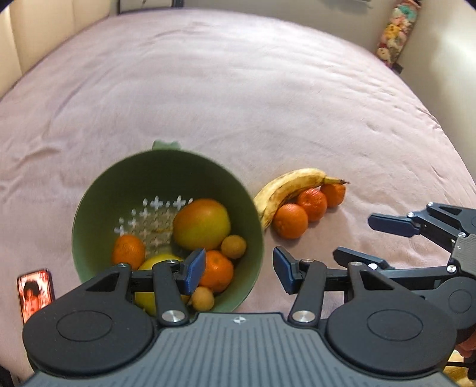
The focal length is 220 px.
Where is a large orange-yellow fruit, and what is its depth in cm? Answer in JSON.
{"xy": [202, 223], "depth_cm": 24.0}
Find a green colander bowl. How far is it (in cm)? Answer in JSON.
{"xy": [149, 179], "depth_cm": 26.6}
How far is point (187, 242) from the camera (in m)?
0.241
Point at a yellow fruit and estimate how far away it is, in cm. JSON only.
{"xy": [143, 298], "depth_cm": 18.5}
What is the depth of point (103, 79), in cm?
46.0
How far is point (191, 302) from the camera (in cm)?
20.7
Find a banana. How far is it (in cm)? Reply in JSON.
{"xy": [291, 185], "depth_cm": 31.8}
